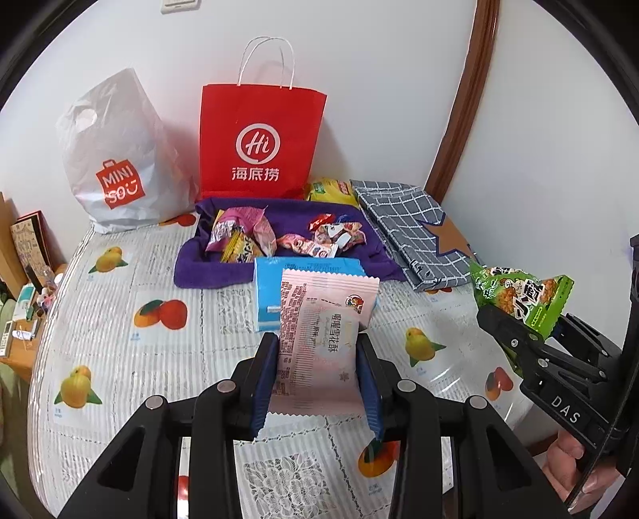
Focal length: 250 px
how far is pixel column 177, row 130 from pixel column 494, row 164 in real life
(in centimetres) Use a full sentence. As the crow flies, pixel column 494, row 164 to pixel column 177, row 130 is 82.3 centimetres.
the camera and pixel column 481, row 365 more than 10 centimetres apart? Yep
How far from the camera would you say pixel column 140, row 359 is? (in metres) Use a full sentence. Seen from the camera, pixel column 140, row 359 lies at a depth of 0.235 metres.
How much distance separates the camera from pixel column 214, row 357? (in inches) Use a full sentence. In camera coordinates, pixel column 214, row 357 has a depth of 10.6 inches.
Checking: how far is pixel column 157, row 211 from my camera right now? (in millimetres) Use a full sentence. Pixel column 157, row 211 appears at a camera distance of 398 millimetres.
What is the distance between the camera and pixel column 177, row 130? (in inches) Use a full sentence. Along the camera's viewing axis, pixel column 177, row 130 is 16.4 inches out.
